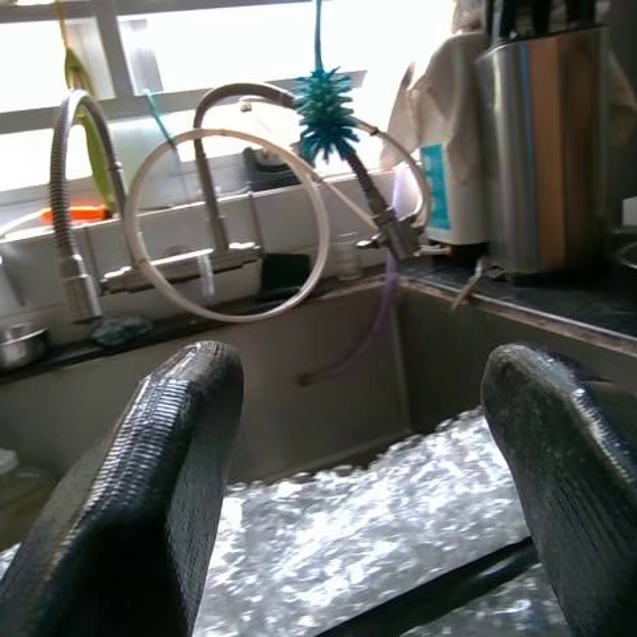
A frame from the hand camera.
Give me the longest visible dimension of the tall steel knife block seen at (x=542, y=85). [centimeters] 22.2 centimeters
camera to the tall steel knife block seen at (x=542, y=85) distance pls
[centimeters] 49.2 centimeters
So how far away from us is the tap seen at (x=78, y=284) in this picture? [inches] 15.7 inches
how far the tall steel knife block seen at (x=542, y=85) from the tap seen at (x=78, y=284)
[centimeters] 44.8 centimeters
